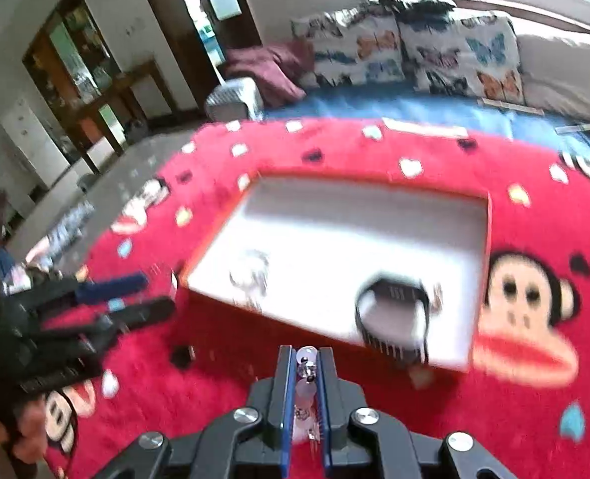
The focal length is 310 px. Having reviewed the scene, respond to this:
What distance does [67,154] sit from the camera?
11.210 ft

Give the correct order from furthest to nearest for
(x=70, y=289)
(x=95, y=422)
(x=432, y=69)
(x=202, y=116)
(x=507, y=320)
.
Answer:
1. (x=202, y=116)
2. (x=432, y=69)
3. (x=95, y=422)
4. (x=507, y=320)
5. (x=70, y=289)

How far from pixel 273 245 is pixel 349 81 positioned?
1.401 m

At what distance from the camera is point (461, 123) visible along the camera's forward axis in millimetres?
986

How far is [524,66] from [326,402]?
1674 mm

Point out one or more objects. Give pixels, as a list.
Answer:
- dark wooden cabinet [71, 64]

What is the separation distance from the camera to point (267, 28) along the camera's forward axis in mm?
1676

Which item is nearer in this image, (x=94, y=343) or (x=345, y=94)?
(x=94, y=343)

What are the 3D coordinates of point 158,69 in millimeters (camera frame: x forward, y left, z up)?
(2275, 1221, 1575)

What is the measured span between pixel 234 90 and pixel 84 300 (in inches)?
52.42

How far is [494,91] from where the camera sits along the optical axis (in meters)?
1.062

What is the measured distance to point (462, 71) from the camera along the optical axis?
111.0cm

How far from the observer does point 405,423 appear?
19.0cm

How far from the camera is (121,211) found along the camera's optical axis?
21.37 inches

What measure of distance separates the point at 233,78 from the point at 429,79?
3.059 feet

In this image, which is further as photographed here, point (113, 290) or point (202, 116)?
point (202, 116)

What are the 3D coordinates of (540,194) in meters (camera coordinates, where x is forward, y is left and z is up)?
(0.292, -0.305, 0.067)

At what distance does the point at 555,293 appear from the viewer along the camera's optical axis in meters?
0.212
